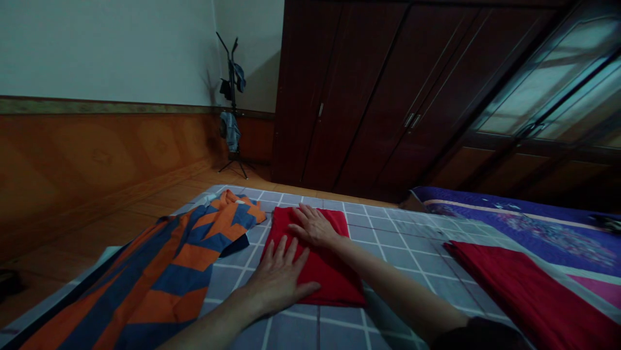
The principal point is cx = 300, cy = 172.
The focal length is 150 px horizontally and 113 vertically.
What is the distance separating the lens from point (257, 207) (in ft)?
1.47

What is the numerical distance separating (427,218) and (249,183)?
159.0cm

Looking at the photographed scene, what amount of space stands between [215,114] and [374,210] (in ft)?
6.96

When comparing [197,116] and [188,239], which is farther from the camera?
[197,116]

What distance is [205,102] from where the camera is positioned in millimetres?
1580

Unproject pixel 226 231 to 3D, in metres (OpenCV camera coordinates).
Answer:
(-0.163, 0.173, 0.334)

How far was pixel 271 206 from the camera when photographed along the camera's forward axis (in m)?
0.49

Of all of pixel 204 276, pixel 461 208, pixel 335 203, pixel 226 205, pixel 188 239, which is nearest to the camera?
pixel 204 276

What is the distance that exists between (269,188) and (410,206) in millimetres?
1262

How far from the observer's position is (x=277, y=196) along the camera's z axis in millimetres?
540

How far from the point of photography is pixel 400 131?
1229mm

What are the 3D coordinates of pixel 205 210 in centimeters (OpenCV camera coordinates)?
(-23.2, 12.0, 37.0)

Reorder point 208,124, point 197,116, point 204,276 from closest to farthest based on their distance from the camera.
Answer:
point 204,276 < point 197,116 < point 208,124

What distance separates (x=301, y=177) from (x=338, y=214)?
1245 millimetres

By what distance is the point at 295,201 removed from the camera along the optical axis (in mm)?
528

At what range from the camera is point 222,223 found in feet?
1.13

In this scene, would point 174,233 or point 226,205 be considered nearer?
point 174,233

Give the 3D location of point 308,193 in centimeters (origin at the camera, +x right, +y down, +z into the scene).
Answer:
(9.1, 28.8, 162.4)

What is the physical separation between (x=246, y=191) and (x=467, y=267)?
64.8 cm

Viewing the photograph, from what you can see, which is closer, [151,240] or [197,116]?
[151,240]

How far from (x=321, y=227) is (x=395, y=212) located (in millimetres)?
325

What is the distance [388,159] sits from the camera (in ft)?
4.48

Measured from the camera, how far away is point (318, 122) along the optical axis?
132.1 centimetres
